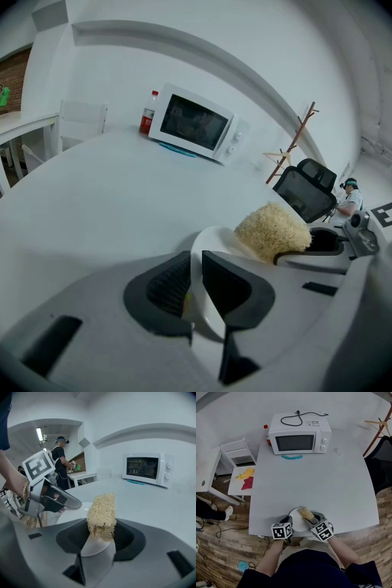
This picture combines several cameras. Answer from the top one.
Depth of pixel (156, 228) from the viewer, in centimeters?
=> around 14.7 centimeters
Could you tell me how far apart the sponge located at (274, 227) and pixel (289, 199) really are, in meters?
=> around 0.976 meters
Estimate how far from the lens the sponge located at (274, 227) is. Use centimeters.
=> around 11.8 centimeters
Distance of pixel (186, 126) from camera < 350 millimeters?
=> nope
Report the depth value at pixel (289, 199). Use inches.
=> around 31.9 inches
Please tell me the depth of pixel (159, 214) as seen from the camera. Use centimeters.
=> around 16.9 centimeters
